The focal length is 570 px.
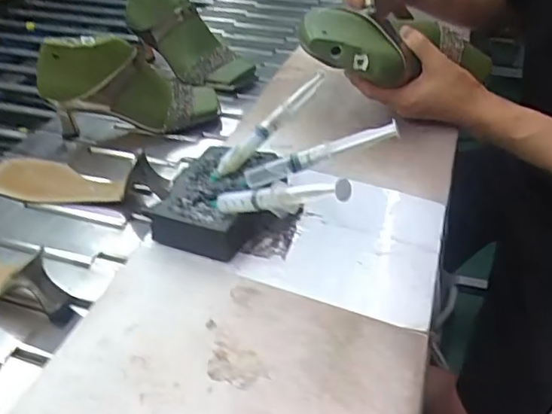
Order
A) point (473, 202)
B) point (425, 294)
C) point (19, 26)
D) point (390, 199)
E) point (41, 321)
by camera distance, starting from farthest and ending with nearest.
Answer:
point (19, 26) → point (473, 202) → point (390, 199) → point (41, 321) → point (425, 294)

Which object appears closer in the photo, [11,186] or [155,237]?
[155,237]

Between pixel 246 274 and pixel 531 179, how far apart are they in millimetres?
533

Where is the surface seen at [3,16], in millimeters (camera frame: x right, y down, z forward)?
(-577, -403, 1203)

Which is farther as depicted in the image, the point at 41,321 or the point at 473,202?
the point at 473,202

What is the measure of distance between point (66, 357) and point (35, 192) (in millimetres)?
314

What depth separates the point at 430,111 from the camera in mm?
657

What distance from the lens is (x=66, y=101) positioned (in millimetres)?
737

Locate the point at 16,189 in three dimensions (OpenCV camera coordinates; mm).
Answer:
(-305, -21, 666)

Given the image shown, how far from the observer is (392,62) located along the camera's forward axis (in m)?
0.635

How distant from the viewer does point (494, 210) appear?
2.842ft

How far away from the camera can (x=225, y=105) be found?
85.5 centimetres

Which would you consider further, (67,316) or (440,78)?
(440,78)

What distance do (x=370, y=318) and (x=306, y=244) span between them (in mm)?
97

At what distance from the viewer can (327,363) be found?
1.296 feet

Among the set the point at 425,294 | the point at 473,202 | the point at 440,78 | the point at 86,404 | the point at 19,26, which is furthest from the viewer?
the point at 19,26

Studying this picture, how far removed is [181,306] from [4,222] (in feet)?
0.961

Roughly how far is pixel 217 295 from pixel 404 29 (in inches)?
15.36

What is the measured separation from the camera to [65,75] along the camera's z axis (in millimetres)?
720

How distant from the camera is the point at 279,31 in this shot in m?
1.131

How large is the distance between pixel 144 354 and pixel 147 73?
1.512ft

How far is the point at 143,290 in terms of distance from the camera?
45.1 centimetres

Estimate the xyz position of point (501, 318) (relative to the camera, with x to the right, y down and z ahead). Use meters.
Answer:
(0.305, 0.151, 0.767)
